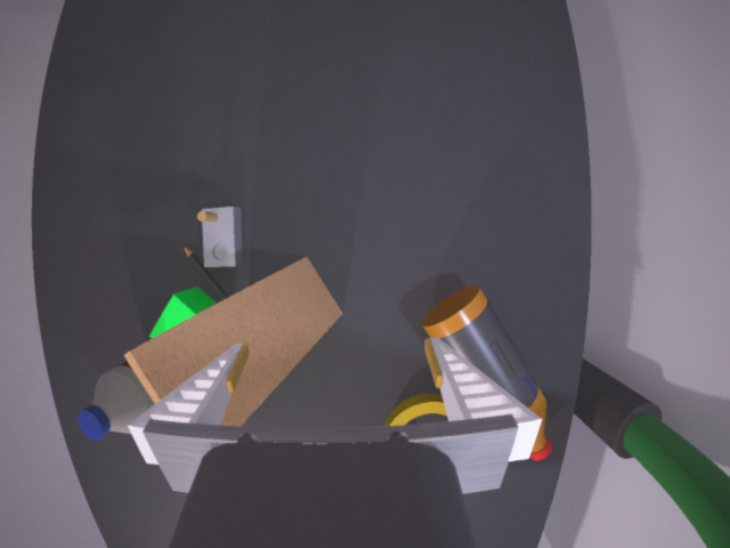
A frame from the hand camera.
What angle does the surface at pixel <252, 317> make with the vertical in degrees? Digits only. 15
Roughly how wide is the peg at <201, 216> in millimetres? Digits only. 10
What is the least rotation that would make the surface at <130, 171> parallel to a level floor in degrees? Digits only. 0
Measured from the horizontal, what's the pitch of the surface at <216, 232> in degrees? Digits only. 0
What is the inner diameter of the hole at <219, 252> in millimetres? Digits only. 16
